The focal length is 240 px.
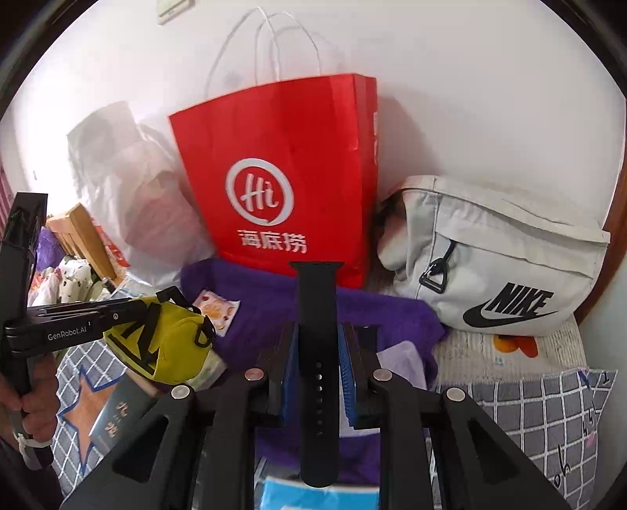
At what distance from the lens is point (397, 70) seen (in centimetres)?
21.4

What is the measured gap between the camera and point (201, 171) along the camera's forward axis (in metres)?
0.256

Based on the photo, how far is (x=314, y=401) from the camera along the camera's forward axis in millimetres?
103

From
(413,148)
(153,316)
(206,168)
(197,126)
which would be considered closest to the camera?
(153,316)

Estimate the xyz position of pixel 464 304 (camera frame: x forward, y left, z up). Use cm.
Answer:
(23.9, -16.7, -4.3)

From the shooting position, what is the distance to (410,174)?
0.303 m

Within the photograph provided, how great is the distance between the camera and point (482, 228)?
0.201 m

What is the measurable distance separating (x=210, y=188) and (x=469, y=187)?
11.61 inches

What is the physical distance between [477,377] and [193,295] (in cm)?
39.5

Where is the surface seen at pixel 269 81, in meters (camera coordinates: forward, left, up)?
(0.259, 0.069, 0.259)

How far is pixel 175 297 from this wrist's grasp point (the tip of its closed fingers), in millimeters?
139

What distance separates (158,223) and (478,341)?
18.68 inches

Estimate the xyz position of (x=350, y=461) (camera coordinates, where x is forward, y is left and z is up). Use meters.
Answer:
(0.173, -0.030, -0.184)

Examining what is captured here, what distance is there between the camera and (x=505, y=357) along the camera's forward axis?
0.227m

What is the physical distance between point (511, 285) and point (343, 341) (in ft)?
0.738

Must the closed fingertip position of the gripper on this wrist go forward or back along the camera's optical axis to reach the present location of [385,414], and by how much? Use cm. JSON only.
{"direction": "back", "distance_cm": 7.0}

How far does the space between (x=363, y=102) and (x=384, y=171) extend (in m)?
0.137

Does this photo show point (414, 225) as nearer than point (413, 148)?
Yes

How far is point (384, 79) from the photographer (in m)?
0.228

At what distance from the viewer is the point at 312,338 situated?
0.372ft

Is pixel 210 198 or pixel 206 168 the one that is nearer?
pixel 206 168

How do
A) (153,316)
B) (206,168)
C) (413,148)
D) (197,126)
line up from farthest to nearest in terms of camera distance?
1. (413,148)
2. (206,168)
3. (197,126)
4. (153,316)

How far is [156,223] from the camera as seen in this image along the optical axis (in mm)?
293

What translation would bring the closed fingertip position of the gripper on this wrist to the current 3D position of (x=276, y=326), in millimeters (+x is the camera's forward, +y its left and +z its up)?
(173, 55, -41)

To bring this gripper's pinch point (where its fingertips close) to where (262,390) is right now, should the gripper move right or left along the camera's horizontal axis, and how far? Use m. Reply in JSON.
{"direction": "left", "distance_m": 0.020}

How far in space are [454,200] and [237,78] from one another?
336 millimetres

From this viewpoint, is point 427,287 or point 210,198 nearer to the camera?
point 427,287
